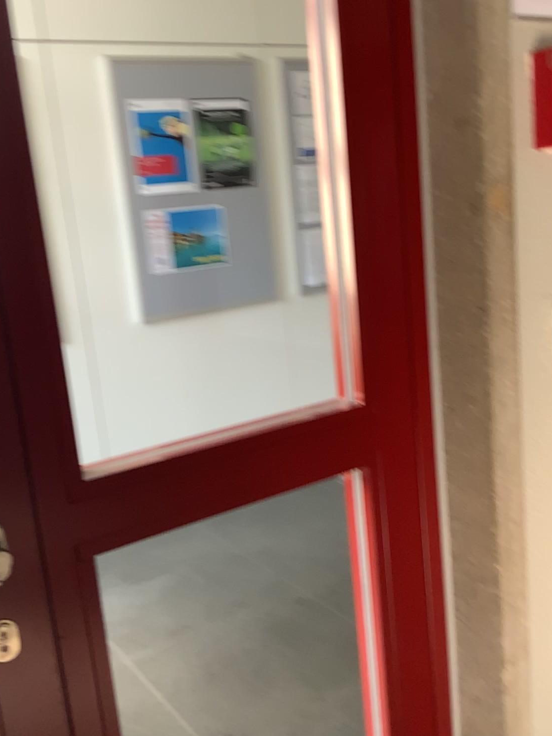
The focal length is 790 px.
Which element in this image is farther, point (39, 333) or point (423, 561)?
point (423, 561)

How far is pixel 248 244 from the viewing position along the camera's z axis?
4.10m

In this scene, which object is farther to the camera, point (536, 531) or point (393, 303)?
point (536, 531)

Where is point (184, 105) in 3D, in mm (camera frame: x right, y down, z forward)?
(-436, -1258, 3787)

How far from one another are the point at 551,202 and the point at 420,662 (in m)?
0.73

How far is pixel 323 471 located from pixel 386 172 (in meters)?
0.41

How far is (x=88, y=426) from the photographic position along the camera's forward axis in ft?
12.3

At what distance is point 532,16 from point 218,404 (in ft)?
10.3

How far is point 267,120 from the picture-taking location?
4073 mm

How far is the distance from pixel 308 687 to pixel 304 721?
147 mm

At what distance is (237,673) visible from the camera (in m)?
2.38

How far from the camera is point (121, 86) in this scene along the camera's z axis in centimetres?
359

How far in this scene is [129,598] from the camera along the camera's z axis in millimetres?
2906

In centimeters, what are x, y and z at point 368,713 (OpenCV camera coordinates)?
(14, 53, 122)

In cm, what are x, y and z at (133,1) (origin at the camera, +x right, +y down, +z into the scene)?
(-65, -167, 359)

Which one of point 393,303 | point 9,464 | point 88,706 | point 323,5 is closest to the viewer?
point 9,464

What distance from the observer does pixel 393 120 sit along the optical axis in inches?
41.9

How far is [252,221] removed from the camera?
13.4 ft

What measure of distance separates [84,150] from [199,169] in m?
0.59

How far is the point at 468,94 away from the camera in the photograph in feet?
3.42

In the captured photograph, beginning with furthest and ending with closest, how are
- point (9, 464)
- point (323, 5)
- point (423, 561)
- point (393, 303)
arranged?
point (423, 561)
point (393, 303)
point (323, 5)
point (9, 464)

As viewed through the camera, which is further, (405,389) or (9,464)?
(405,389)

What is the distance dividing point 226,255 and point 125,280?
1.89ft
